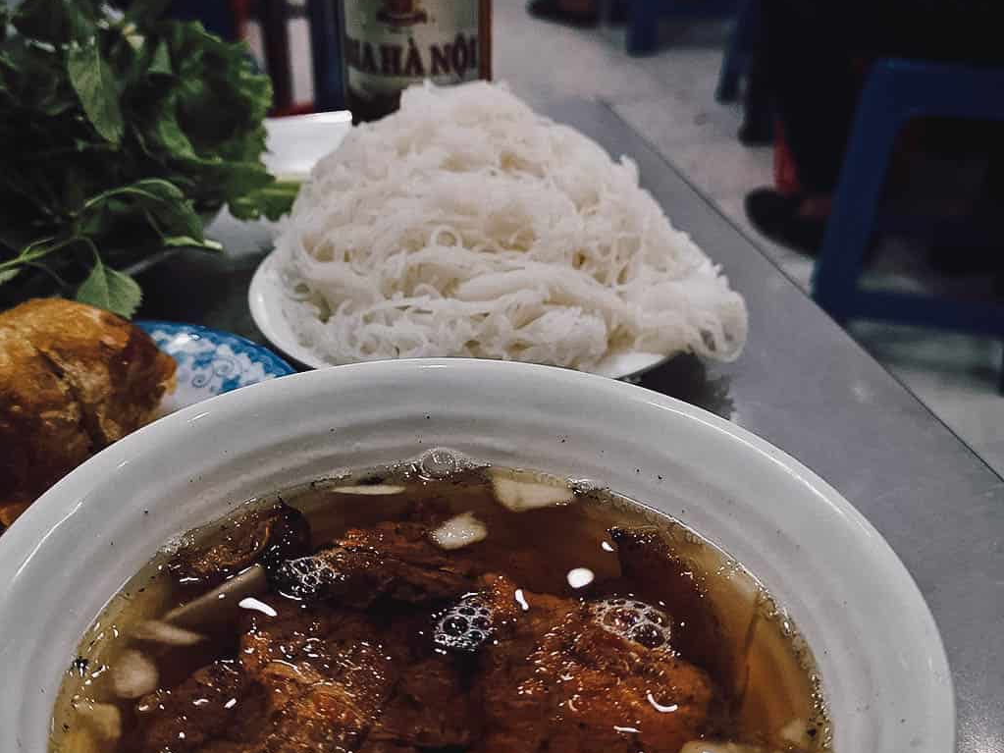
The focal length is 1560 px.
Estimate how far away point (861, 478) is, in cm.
50.4
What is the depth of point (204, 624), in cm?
39.3
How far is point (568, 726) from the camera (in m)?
0.370
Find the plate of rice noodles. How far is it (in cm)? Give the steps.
Pixel: (486, 251)
Opposite edges: (284, 228), (741, 298)
Apparent size = sqrt((741 - 284)^2 + (298 - 228)^2) = 462 px
True size ≈ 16.4 cm
Depth = focal length * true size / apparent size = 1560 * 16.4 / 462 = 55.4 cm
